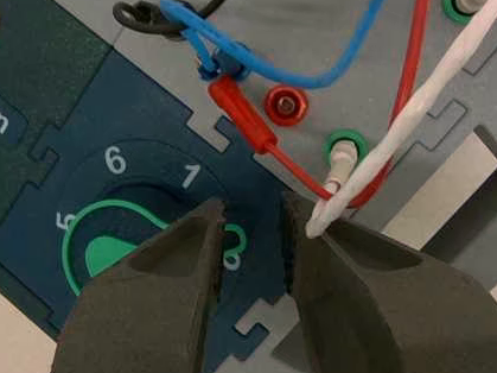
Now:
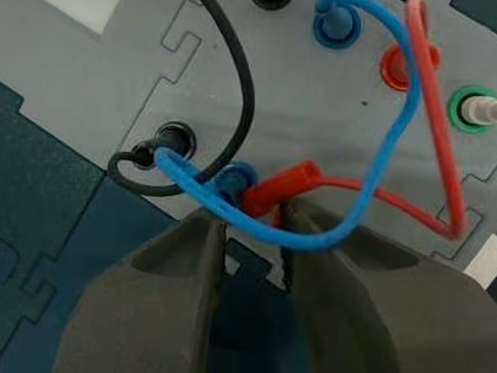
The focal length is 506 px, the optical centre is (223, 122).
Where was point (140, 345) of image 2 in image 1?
on the gripper
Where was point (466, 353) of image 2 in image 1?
on the gripper
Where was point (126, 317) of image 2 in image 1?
on the gripper
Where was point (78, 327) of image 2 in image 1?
on the gripper
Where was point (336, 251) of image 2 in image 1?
on the gripper
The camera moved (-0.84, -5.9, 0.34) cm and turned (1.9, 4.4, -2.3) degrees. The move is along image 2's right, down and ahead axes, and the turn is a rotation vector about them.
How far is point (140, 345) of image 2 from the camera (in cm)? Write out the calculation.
Match in image 1: it moves with the camera, so can't triangulate
Depth by eye ≈ 7.0 cm
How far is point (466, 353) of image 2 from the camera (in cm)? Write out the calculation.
Match in image 1: it moves with the camera, so can't triangulate
Depth by eye ≈ 7.0 cm
